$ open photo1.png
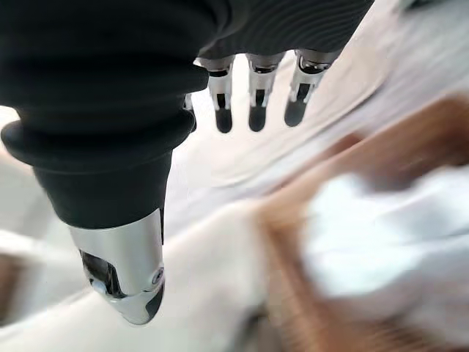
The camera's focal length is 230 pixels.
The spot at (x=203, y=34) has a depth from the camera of 58 mm.
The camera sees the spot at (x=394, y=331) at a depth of 345 mm.
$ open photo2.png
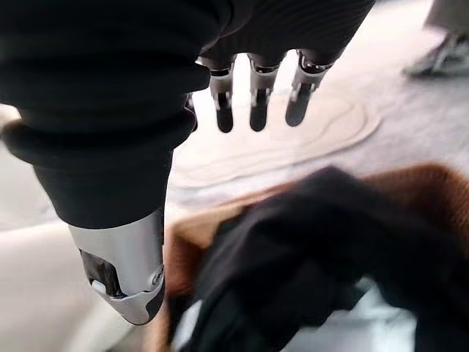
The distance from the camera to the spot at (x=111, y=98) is 51 mm.
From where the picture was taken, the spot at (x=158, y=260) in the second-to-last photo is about 87 mm away.
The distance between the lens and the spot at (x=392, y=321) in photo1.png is 353 mm.
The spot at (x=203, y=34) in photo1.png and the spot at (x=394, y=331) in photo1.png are 462 mm apart.
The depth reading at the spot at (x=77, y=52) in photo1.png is 43 mm.
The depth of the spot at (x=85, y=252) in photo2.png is 80 mm.
